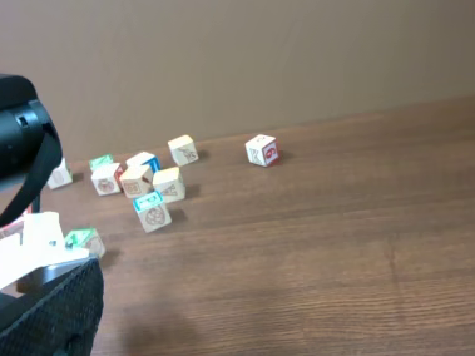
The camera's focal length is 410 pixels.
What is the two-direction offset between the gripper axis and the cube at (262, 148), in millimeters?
50 millimeters left; 157 millimeters down
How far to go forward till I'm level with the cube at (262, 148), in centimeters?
~39.4 centimeters
